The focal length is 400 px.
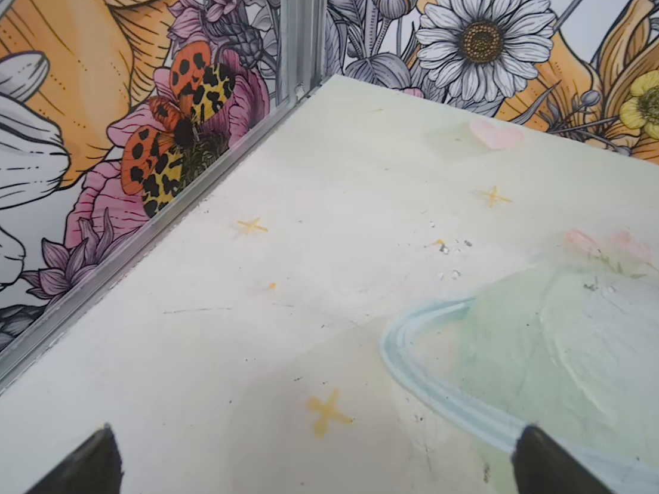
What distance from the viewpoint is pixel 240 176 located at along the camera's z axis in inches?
12.87

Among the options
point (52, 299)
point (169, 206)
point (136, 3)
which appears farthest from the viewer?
point (169, 206)

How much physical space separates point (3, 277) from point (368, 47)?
39.8cm

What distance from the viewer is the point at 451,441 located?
205 millimetres

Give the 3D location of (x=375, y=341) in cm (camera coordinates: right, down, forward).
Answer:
(2.6, 5.1, 23.8)

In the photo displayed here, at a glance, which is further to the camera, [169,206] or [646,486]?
[169,206]

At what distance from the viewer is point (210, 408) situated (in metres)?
0.207

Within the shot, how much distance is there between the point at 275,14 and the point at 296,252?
276mm

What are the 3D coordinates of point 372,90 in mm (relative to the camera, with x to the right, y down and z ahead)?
(47, -163, 440)

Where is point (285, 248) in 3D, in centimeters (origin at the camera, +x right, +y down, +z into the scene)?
(-3.2, 0.0, 28.1)

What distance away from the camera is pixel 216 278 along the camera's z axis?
0.854 ft

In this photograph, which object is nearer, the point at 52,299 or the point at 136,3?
the point at 136,3

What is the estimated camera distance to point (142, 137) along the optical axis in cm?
31.1

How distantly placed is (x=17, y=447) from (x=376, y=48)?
1.460ft

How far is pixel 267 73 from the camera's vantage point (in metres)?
0.443

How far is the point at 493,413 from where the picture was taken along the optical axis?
216 millimetres

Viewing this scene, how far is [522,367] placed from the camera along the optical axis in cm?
23.4

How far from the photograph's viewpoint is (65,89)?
0.787 feet

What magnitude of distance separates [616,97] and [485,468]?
0.355 m

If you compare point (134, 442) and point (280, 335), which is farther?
point (280, 335)

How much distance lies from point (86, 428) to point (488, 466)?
7.65 inches

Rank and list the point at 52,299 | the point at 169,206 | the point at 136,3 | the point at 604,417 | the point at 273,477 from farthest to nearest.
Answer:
the point at 169,206, the point at 52,299, the point at 136,3, the point at 604,417, the point at 273,477

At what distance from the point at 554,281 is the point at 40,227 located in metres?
0.343
